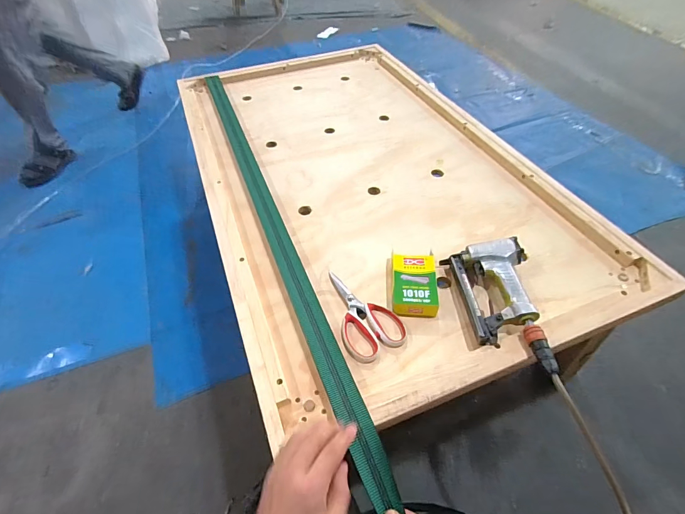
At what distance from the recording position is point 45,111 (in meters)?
1.405

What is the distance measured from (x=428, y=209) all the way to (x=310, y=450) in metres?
0.557

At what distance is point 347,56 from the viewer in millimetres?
1290

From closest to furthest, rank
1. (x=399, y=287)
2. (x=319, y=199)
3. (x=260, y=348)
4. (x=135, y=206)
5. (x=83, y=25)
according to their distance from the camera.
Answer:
(x=260, y=348), (x=399, y=287), (x=319, y=199), (x=135, y=206), (x=83, y=25)

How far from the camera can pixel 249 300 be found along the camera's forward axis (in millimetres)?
612

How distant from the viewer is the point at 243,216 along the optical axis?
0.781 meters

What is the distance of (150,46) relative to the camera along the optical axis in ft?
6.940

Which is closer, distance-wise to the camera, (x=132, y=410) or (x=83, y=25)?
(x=132, y=410)

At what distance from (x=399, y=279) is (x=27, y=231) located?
1.346 m

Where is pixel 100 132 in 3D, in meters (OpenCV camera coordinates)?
(-1.148, -0.589, 1.704)

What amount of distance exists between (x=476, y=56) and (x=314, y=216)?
185.6cm

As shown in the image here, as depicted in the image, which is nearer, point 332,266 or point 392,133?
point 332,266

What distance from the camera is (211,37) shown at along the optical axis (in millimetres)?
2409

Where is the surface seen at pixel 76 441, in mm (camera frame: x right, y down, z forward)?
(-626, 435, 814)

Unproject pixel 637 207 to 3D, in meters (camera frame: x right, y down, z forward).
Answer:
(1.062, -0.176, 1.306)

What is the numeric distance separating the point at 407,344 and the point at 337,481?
9.25 inches

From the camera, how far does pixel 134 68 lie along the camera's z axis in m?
1.775

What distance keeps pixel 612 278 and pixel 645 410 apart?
49.3cm

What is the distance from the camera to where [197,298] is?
3.459 ft

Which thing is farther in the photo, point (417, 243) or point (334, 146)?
point (334, 146)

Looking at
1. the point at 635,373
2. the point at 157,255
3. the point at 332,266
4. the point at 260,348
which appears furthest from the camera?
the point at 157,255

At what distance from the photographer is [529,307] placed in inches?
21.98

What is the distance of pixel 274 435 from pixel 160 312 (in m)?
0.728
